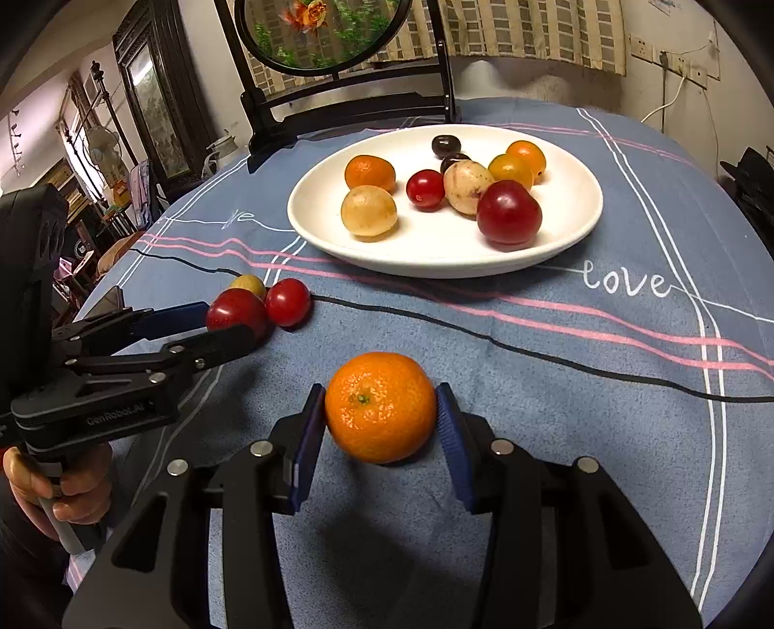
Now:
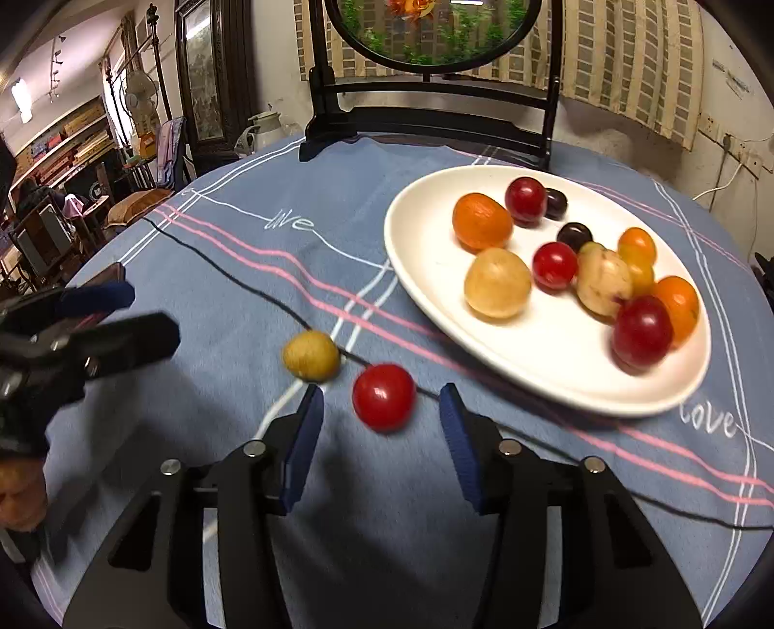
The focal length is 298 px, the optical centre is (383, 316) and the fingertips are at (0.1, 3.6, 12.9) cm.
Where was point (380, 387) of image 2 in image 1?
[280, 293]
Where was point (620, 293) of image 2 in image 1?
[476, 189]
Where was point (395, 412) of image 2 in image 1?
[292, 309]
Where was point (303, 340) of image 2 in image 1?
[235, 283]
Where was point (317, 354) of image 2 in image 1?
[246, 289]
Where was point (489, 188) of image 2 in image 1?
[387, 150]
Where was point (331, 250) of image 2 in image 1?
[266, 230]
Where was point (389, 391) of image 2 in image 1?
[286, 295]
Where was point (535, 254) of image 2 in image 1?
[407, 184]
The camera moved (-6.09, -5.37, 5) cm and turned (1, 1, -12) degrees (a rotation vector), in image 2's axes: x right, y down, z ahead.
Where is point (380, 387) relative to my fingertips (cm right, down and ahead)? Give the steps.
Same point in image 1: (280, 293)
Lens distortion: small
With the camera's turn undone = (280, 293) rotated by (-1, -1, 12) degrees = (281, 277)
Parallax in y = 277 − 387 = -110 px
Pixels from centre = 277 − 316 = -39 px
Depth = (focal length × move down − pixels from centre × move ahead) / parallax = (298 × (-5.37) − (-39) × 5) / (-110) = (-1600.26 − (-195)) / (-110) = -1405.26 / (-110) = 12.8 cm
Right of the camera = (x − centre x) × depth / focal length = (380 − 383) × 12.8 / 298 = -0.1 cm
Down from the camera = (y − centre y) × depth / focal length = (387 − 316) × 12.8 / 298 = 3.0 cm
Offset = (right, down, depth) − fingertips = (-0.1, 3.0, 12.8) − (0.1, 3.6, 12.9) = (-0.2, -0.6, -0.1) cm
Between the fingers? yes
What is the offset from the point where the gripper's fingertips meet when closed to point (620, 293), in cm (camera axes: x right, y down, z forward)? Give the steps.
Same point in image 1: (476, 189)
Lens distortion: too large to triangulate
Depth ≈ 13.2 cm
Right of the camera ≈ 13.7 cm
Down from the camera ≈ -1.3 cm
Offset = (right, down, depth) − fingertips = (13.7, -1.3, 13.2) − (0.1, 3.6, 12.9) = (13.6, -4.9, 0.3) cm
Between the fingers? no
